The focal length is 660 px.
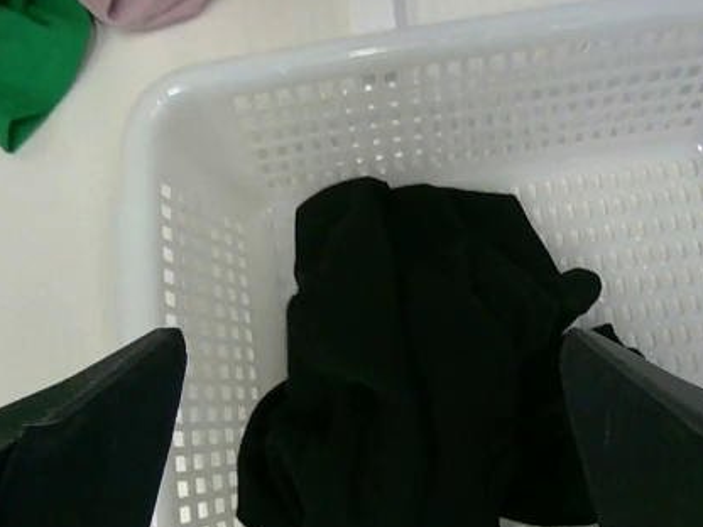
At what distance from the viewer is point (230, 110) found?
322mm

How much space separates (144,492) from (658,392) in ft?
0.308

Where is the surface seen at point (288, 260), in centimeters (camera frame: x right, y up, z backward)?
(-3.7, 0.1, -39.0)

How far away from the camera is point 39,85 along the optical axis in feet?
1.402

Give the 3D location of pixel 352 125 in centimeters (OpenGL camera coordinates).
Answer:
(0.1, 7.1, -34.0)

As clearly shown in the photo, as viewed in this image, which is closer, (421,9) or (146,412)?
(146,412)

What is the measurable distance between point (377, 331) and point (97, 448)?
162 millimetres

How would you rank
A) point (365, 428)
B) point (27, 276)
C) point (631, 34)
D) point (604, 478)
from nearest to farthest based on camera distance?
1. point (604, 478)
2. point (365, 428)
3. point (631, 34)
4. point (27, 276)

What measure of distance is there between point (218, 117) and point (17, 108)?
0.179m

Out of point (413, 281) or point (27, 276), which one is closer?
point (413, 281)

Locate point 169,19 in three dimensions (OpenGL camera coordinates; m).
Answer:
(-0.117, 0.158, -0.432)

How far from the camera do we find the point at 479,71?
1.031ft

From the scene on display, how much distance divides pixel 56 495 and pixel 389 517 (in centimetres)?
18.8

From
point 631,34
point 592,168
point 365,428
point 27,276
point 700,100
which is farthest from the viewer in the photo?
point 27,276

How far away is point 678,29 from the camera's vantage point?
0.302m

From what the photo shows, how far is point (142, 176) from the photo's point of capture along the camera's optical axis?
302mm

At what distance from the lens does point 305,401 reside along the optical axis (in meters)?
0.301

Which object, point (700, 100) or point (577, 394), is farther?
point (700, 100)

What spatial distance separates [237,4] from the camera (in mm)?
440

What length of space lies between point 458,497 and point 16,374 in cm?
27.7

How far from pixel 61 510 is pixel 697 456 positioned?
0.291ft

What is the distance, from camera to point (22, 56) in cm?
42.4

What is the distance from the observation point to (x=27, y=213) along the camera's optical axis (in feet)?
1.376
